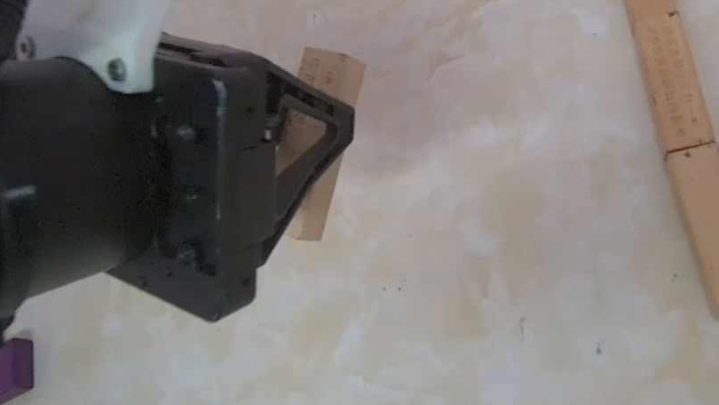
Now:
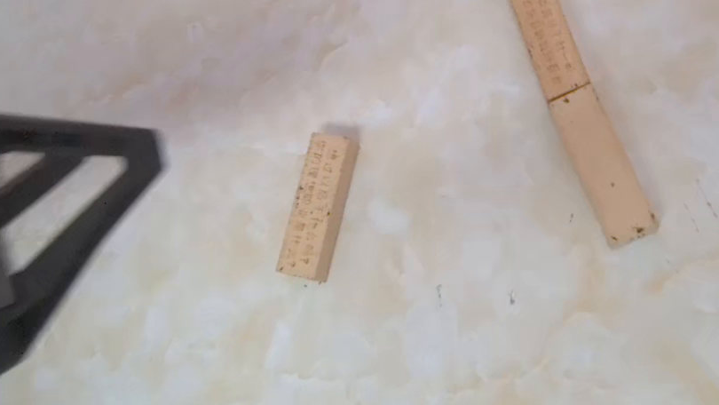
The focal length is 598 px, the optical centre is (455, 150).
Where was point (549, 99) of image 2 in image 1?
[668, 151]
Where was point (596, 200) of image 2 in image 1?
[707, 263]
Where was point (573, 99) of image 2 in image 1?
[695, 154]
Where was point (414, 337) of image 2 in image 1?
[489, 365]
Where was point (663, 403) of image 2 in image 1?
out of view
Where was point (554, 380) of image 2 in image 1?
out of view
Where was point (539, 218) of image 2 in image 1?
[639, 270]
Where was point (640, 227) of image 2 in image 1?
out of view
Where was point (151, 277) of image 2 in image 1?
hidden
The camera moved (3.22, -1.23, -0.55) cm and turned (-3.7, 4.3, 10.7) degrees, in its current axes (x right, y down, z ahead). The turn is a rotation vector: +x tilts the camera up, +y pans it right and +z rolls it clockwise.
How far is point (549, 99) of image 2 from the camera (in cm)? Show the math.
Same point in image 1: (668, 151)
Lens distortion: small
Without the rotation = (668, 151) rotated by (3.7, -4.3, -10.7) degrees = (613, 78)
Disparity in x = 613 - 549 = 64 px
Pixels from centre = 613 - 455 = 158 px
Depth = (focal length * move right - pixels from centre * move ahead) / disparity = (598 * 3.22 - 158 * (-0.55)) / 64 = (1925.56 - (-86.9)) / 64 = 2012.46 / 64 = 31.4 cm
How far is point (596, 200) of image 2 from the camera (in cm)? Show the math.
Same point in image 1: (707, 263)
Lens distortion: small, but non-square pixels can throw off triangulation
Depth by eye: about 29.1 cm
